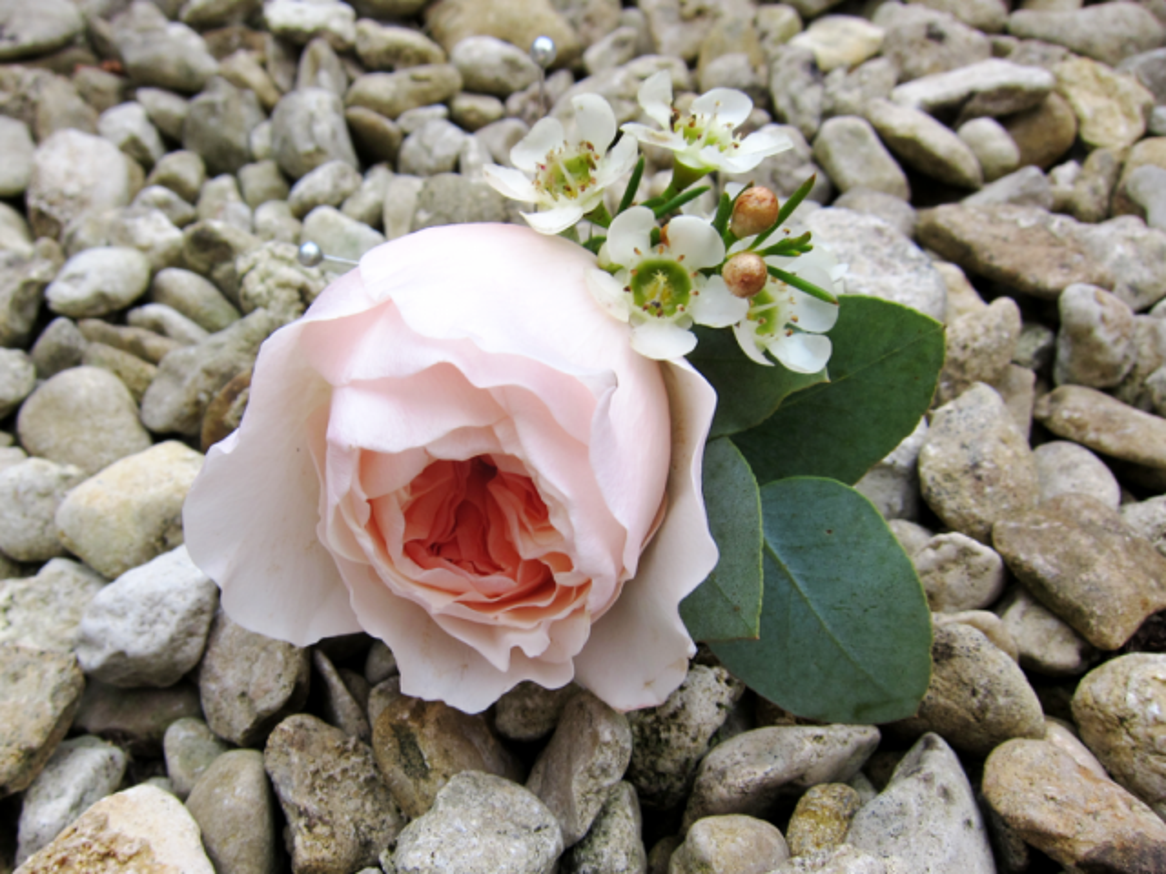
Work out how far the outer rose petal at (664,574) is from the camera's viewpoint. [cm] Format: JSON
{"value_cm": 15.7}

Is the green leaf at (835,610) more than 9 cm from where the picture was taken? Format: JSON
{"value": true}

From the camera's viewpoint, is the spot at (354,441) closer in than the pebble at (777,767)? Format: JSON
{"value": true}

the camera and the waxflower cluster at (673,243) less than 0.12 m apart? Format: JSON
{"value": false}

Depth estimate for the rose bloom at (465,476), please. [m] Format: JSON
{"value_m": 0.166}

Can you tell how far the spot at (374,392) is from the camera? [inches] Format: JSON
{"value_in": 5.7}

